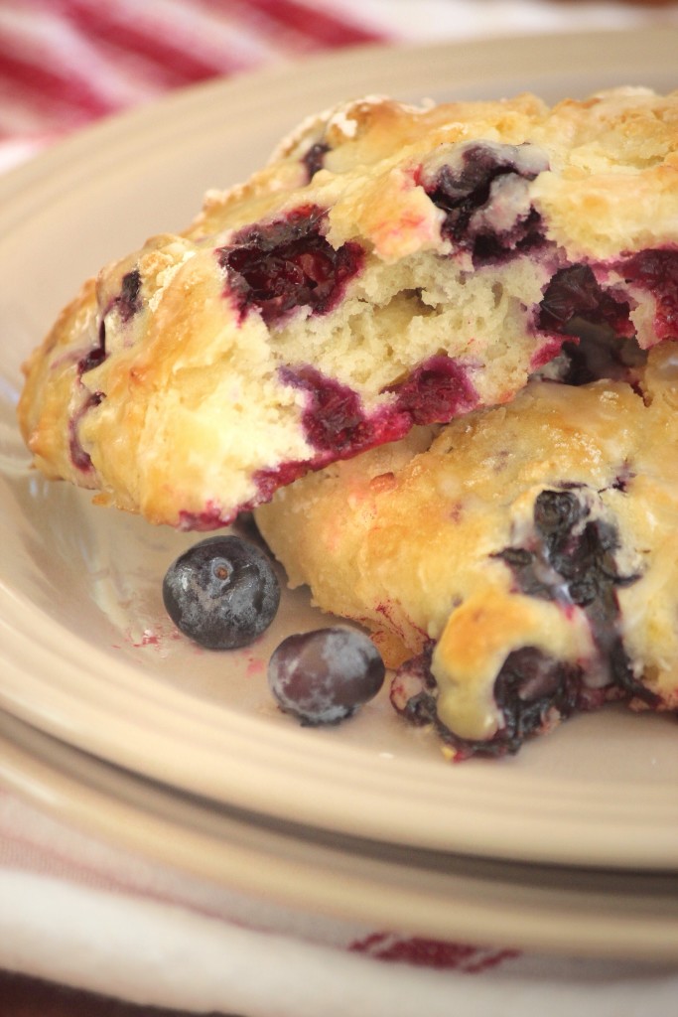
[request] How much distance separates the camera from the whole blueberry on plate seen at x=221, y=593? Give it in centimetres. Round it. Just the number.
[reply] 23
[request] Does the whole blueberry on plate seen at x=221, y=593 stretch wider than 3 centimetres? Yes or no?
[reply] No
